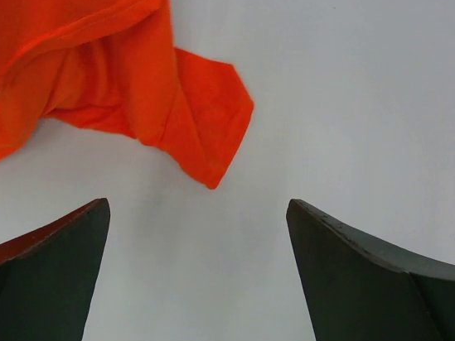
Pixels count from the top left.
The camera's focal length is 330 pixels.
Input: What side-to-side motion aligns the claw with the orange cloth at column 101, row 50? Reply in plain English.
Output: Looks like 0.091 m to the left.
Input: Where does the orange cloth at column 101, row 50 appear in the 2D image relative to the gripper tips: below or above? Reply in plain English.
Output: The orange cloth at column 101, row 50 appears above the gripper tips in the 2D image.
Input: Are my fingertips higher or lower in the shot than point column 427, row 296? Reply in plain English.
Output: The fingertips are higher in the shot.
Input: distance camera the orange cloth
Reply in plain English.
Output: Depth: 0.302 m.
